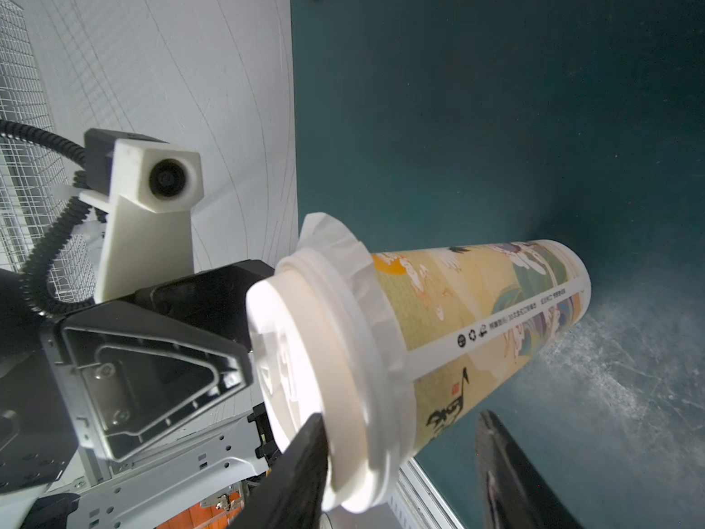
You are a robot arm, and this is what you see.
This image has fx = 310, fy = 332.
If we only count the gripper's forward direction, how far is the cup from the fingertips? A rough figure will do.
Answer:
Around 9 mm
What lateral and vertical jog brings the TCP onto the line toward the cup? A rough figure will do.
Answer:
Left by 1 mm; up by 28 mm
